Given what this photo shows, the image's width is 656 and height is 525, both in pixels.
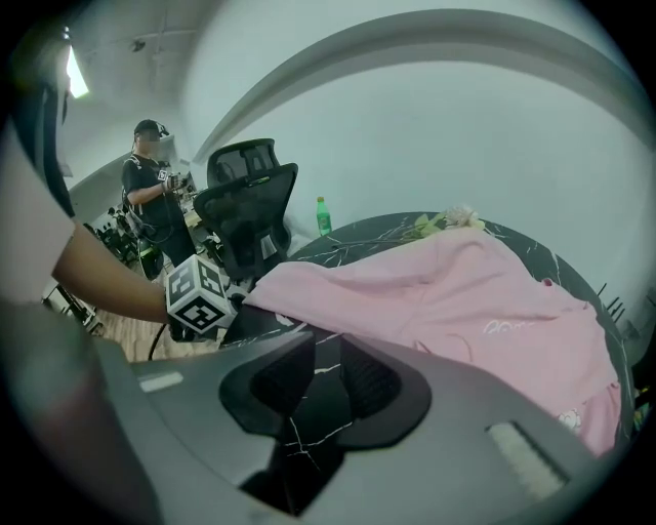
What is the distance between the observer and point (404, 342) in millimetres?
139

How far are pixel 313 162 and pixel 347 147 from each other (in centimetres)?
26.9

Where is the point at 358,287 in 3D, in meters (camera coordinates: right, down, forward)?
(0.034, 0.039, 0.201)

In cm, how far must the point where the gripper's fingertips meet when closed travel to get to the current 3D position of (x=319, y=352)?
7.7

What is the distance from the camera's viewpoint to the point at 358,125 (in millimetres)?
623

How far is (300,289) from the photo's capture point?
22.8 cm

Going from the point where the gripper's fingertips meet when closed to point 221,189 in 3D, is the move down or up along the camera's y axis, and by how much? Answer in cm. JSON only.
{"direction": "up", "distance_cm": 31.5}

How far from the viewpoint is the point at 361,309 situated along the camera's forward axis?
7.43 inches

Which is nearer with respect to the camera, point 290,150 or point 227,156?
point 227,156

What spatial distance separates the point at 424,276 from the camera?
0.533 feet

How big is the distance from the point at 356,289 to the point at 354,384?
12.5 centimetres

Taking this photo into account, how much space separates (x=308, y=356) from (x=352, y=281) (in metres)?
0.123

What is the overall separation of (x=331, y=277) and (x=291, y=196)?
3.676ft

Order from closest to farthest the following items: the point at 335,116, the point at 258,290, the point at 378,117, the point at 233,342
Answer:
the point at 233,342 → the point at 258,290 → the point at 378,117 → the point at 335,116

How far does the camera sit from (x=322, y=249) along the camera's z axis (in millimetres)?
331

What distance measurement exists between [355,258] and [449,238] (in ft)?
0.549

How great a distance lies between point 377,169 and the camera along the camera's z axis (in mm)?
701

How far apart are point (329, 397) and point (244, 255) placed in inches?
35.57

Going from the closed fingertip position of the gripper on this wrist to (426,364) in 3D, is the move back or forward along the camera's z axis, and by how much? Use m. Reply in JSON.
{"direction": "back", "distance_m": 0.048}

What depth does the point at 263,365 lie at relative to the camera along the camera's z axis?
58 millimetres

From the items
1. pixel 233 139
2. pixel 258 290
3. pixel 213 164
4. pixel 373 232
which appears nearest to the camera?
pixel 258 290

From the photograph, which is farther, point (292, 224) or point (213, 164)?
point (292, 224)

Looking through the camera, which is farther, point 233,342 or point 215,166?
point 215,166

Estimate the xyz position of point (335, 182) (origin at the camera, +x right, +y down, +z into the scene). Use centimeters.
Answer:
(2.0, -46.2, 87.8)

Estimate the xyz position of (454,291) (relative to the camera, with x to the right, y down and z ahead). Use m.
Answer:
(0.141, 0.039, 0.149)

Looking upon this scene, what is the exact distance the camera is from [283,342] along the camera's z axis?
84mm

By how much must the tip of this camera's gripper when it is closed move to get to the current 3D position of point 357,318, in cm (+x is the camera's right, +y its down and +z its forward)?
(3.8, 2.1, 7.5)
